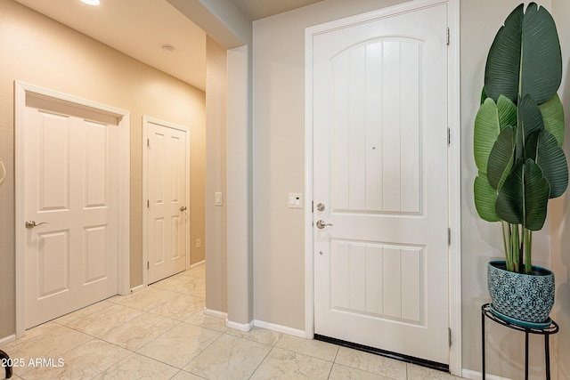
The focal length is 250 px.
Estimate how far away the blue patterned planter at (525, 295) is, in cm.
113.1
